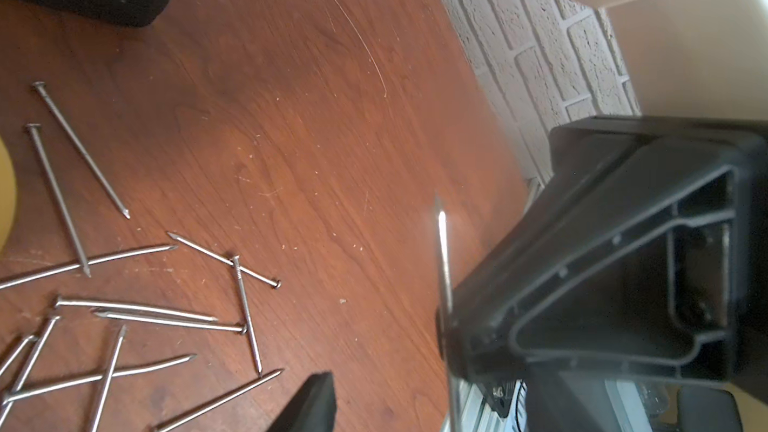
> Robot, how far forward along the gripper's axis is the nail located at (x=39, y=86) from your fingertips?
About 11.9 cm
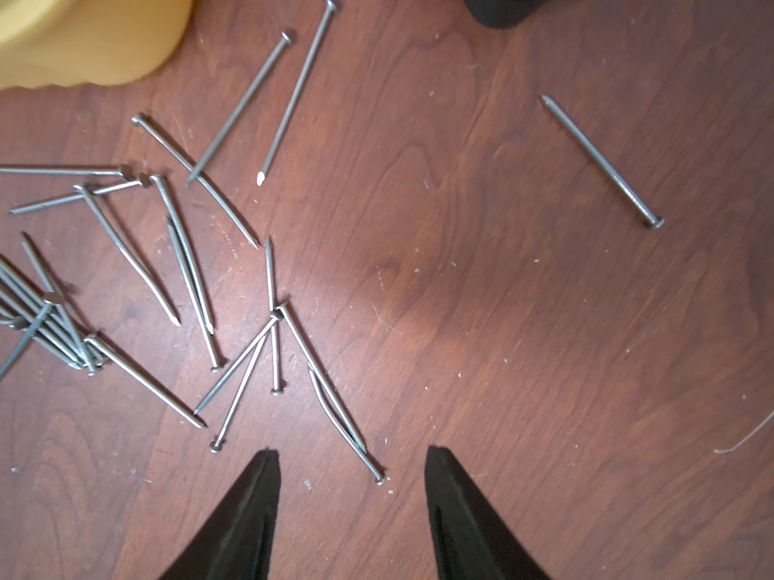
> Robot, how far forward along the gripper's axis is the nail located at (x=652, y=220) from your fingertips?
About 7.9 cm
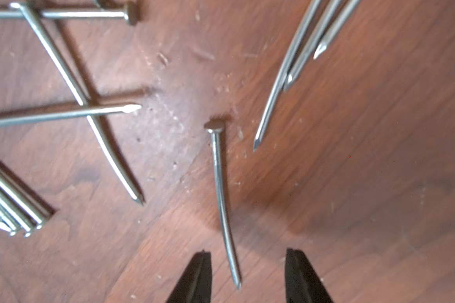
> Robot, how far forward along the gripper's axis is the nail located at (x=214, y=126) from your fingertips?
About 1.7 cm
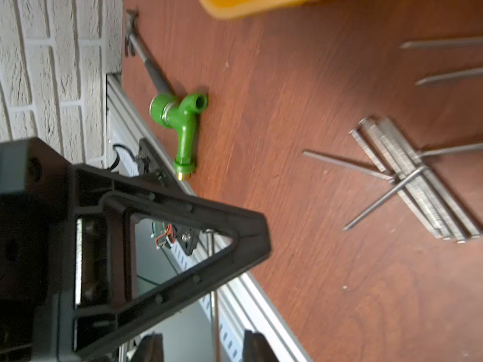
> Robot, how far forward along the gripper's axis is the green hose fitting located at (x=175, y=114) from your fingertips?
About 28.7 cm
